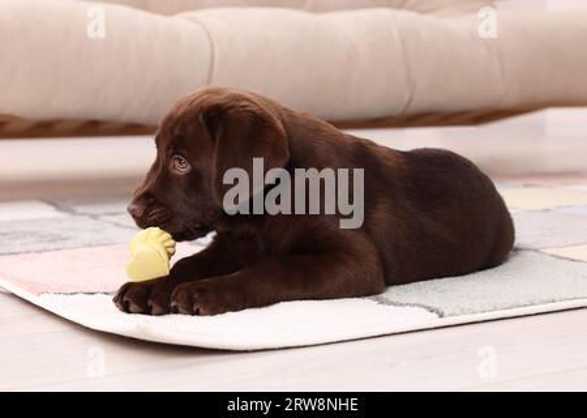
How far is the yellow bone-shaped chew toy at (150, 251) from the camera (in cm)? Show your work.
Edges: (150, 227), (150, 280)
True size ≈ 5.1 cm
Apparent size = 280 - 227 = 53 px
Focal length ≈ 1540 px
Distance from the camera = focal length * true size / apparent size = 1540 * 5.1 / 53 = 148.2 cm
